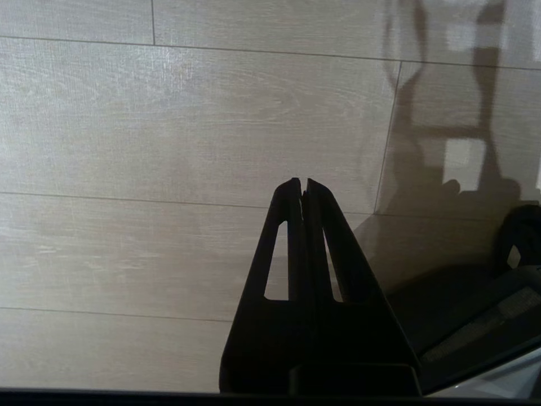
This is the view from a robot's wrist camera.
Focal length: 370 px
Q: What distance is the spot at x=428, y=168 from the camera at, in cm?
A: 47.2
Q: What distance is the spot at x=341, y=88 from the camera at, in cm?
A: 43.6
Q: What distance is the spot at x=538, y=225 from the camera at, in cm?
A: 42.6
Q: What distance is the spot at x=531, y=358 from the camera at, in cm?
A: 27.8
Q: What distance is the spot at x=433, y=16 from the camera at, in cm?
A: 40.4
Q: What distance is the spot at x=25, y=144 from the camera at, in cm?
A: 46.9
